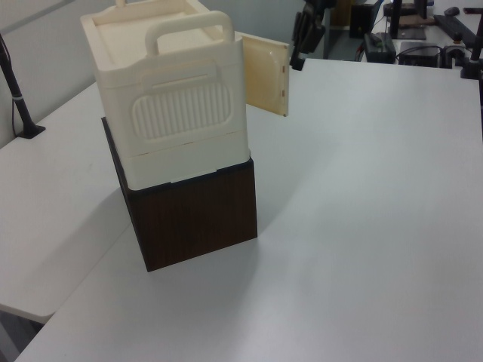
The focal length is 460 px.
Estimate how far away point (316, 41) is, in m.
0.87
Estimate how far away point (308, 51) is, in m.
0.90
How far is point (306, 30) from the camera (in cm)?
89.0
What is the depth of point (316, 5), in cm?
85.5
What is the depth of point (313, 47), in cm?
88.3
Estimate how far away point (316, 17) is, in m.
0.86
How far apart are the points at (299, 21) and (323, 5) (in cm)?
6.9
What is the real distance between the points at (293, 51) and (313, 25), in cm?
10.2
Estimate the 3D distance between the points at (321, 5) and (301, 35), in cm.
6.6
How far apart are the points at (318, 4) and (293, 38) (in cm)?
10.7
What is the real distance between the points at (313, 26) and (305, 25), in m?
0.04
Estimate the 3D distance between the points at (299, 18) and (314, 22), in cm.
5.2
